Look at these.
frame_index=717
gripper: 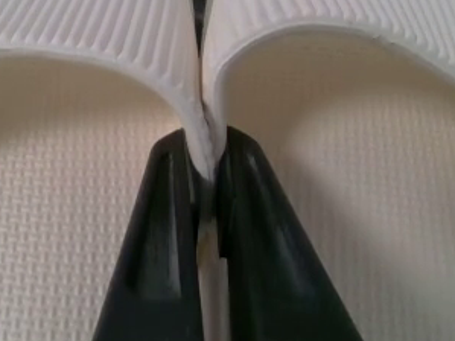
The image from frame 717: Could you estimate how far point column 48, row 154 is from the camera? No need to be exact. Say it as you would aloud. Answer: Two hundred eleven millimetres.
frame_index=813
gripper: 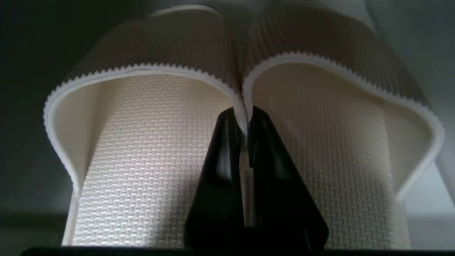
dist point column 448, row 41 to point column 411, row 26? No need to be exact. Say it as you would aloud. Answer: Thirty-eight millimetres.
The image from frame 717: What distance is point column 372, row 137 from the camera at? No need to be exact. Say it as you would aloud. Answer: Two hundred thirteen millimetres.
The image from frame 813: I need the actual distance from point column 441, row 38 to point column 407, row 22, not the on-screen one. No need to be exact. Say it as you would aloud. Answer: Thirty-six millimetres.
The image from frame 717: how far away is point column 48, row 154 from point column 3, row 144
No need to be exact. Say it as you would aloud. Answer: Twenty millimetres.
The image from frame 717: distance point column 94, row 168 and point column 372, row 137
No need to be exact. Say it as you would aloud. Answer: One hundred eighteen millimetres.
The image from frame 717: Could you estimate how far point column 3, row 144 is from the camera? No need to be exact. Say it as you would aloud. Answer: Two hundred nine millimetres.
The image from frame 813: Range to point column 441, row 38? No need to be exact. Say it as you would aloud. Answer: Two hundred thirty-nine millimetres.
